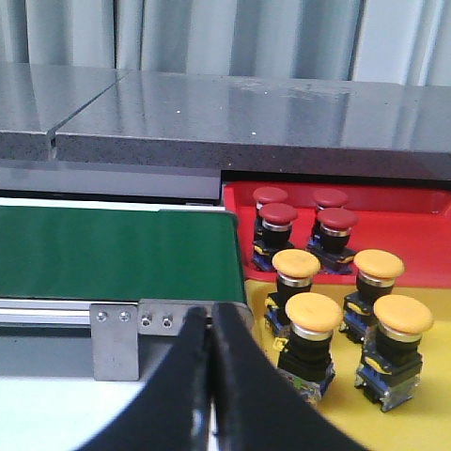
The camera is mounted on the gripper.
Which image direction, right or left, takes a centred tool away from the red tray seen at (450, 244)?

left

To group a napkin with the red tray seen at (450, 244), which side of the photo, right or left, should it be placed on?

right

